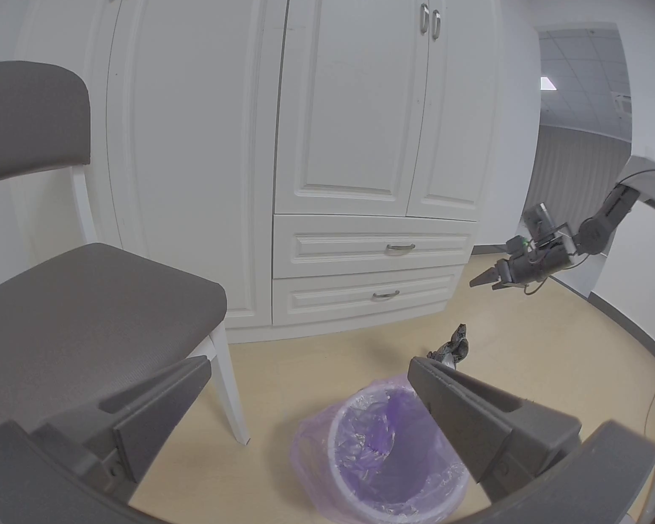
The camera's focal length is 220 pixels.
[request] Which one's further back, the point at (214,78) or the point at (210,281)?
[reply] The point at (214,78).
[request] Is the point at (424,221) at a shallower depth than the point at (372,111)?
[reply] Nope.
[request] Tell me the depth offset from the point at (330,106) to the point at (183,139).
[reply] About -7.2 centimetres.
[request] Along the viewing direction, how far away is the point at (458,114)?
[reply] About 55.1 centimetres.
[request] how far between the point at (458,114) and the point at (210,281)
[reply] About 80.3 centimetres.
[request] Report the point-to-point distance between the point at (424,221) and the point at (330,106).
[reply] About 45.1 centimetres.
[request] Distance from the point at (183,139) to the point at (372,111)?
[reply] About 45.2 centimetres.
